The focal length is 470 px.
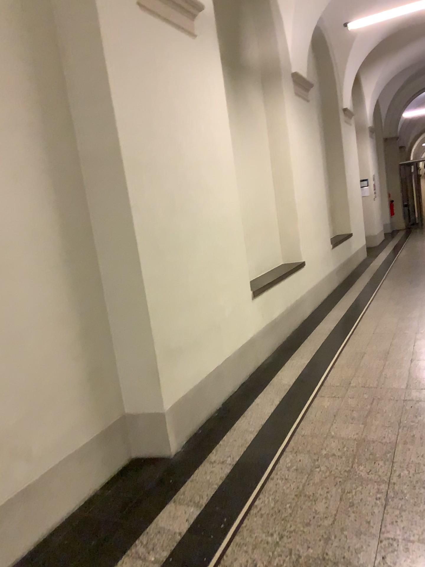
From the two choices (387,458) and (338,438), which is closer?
(387,458)

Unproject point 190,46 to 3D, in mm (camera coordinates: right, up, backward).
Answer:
(-159, 1735, -3545)

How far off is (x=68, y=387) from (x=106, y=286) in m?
0.64

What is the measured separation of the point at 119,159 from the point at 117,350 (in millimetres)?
1152

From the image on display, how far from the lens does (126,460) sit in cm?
293

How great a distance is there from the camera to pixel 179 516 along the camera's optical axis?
230cm

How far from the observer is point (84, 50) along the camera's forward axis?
267cm

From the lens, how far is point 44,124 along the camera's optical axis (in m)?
2.51

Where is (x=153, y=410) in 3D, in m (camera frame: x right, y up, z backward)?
(-0.37, -0.82, -2.93)

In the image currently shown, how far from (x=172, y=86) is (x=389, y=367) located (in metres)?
2.71

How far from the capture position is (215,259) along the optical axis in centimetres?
370

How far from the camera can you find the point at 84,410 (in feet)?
8.75

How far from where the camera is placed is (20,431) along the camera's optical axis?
2.25 meters

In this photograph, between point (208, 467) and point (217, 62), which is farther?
point (217, 62)

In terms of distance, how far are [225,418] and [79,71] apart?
2422 mm

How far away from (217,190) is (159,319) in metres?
1.34

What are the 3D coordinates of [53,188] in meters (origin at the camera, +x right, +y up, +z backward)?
(-0.86, 0.48, -2.55)

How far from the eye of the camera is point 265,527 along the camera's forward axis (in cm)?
214

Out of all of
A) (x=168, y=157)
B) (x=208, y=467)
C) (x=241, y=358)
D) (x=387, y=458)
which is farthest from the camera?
(x=241, y=358)

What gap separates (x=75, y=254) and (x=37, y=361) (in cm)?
64

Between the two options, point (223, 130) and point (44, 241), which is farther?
point (223, 130)

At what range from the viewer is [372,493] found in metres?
2.26

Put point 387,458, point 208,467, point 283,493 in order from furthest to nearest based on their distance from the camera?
point 208,467
point 387,458
point 283,493
